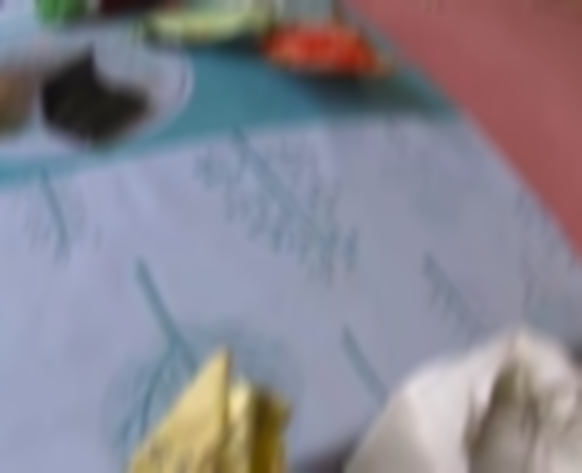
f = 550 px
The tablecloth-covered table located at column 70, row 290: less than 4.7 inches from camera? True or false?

false

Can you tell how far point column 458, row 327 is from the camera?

about 12.0 inches

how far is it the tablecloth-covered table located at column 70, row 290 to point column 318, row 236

about 5.7 inches

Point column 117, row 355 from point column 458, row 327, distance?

about 7.5 inches

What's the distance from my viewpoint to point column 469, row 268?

about 13.5 inches

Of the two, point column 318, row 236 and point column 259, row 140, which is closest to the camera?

point column 318, row 236

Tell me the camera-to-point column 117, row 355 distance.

about 9.5 inches

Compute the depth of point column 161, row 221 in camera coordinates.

about 12.0 inches

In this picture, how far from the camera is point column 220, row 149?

about 14.1 inches

